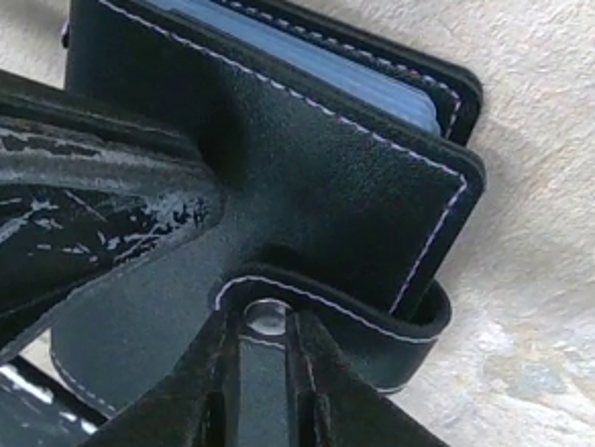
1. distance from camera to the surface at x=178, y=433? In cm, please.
8.7 cm
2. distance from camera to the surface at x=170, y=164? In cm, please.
12.8 cm
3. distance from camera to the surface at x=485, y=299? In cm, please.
15.5 cm
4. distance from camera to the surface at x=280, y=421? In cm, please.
17.8 cm
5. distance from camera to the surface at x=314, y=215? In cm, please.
13.9 cm
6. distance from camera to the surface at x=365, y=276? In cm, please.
14.1 cm
